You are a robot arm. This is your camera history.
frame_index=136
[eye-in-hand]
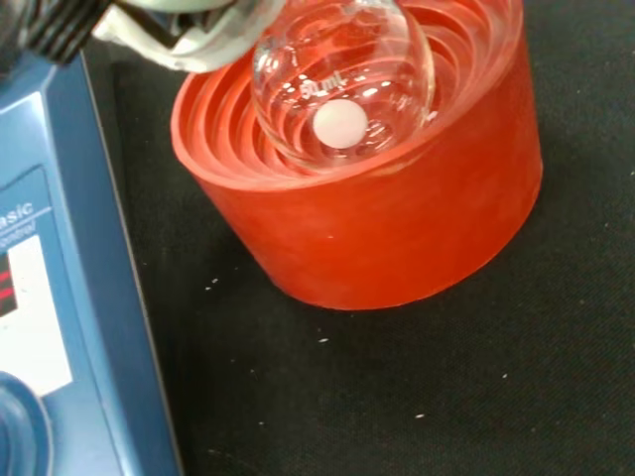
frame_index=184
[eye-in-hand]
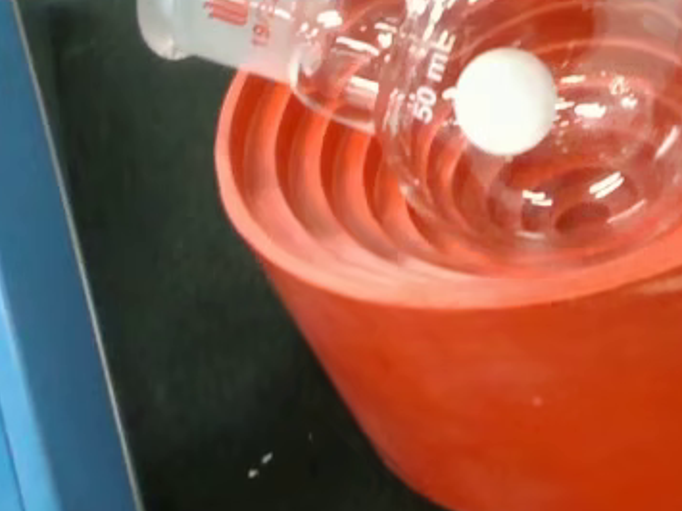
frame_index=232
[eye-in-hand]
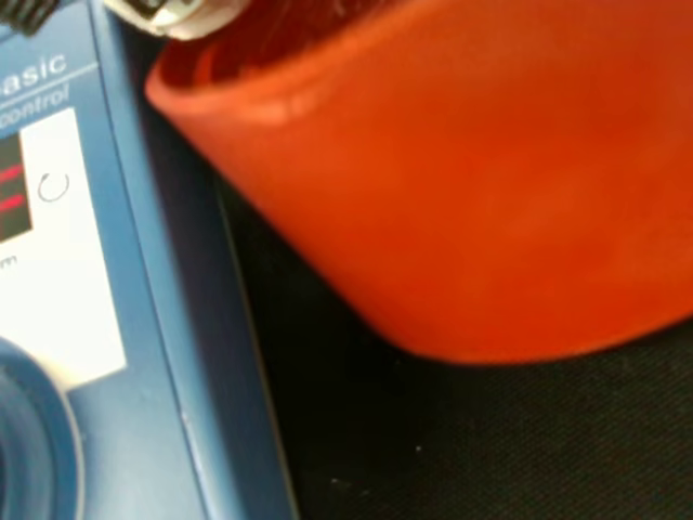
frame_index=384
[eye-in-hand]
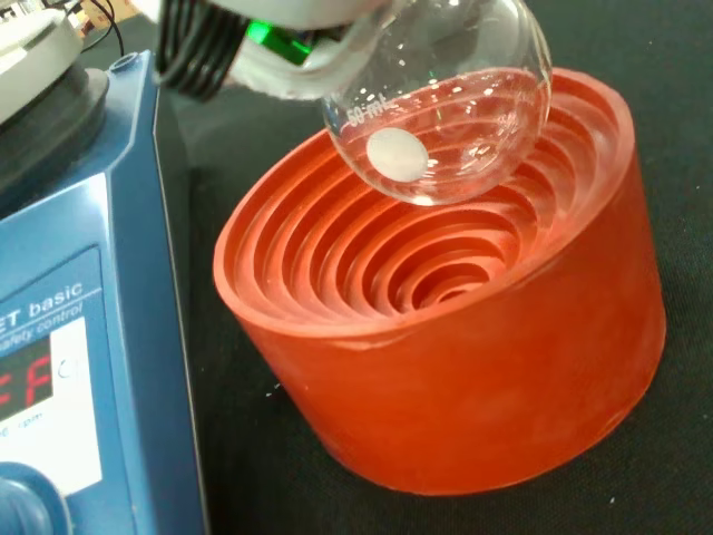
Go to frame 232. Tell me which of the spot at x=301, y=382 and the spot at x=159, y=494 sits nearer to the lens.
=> the spot at x=159, y=494
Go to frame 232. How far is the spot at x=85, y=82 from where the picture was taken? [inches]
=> 3.7 inches
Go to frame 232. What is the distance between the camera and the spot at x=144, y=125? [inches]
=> 3.6 inches
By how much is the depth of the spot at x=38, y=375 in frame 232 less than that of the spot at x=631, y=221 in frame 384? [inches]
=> 1.8 inches
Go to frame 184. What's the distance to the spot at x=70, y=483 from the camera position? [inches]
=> 5.5 inches
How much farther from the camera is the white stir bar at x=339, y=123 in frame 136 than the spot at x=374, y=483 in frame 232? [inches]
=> 1.8 inches
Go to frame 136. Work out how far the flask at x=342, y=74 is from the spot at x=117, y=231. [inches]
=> 2.9 inches
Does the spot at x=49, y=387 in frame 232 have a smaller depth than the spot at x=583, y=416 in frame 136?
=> yes
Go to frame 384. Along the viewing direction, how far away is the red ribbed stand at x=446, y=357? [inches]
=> 4.6 inches
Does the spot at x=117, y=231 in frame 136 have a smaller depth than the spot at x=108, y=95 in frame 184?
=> yes
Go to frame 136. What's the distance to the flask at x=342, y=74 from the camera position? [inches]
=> 5.8 inches
